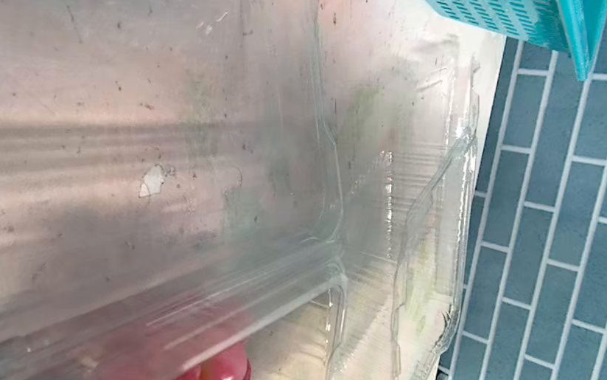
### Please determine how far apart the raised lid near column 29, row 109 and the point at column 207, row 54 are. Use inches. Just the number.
2.9

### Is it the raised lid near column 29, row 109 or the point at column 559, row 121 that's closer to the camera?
raised lid near column 29, row 109

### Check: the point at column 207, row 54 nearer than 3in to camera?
No

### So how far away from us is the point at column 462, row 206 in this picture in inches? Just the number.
23.7

